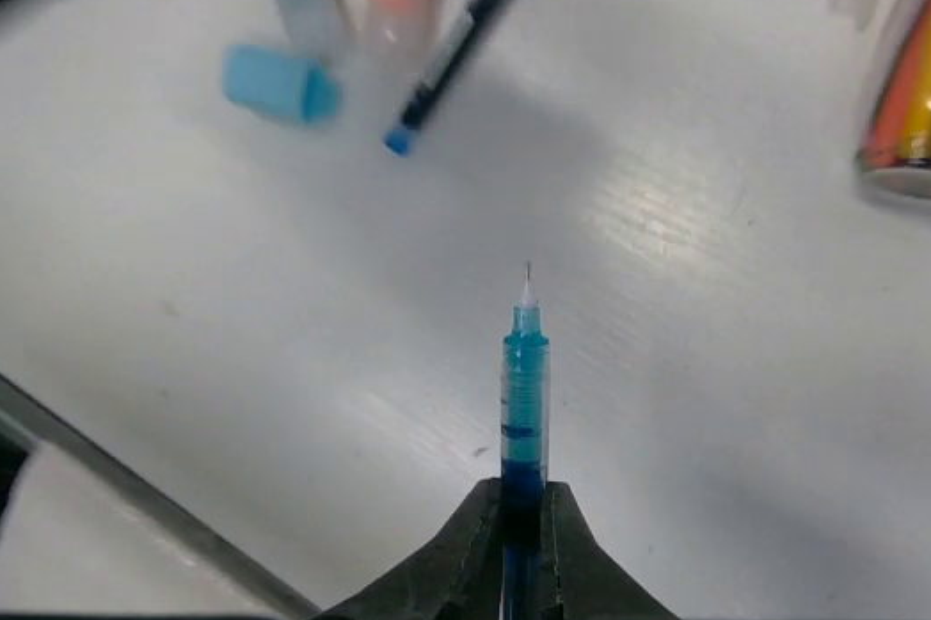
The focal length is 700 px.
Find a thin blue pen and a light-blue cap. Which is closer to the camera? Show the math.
Thin blue pen: pixel (525, 347), depth ~ 13.3 cm
Light-blue cap: pixel (283, 86), depth ~ 26.9 cm
Compare the depths: 13.3 < 26.9
Closer: thin blue pen
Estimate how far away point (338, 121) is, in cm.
28.3
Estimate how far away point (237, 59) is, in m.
0.27
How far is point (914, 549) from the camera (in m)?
0.25
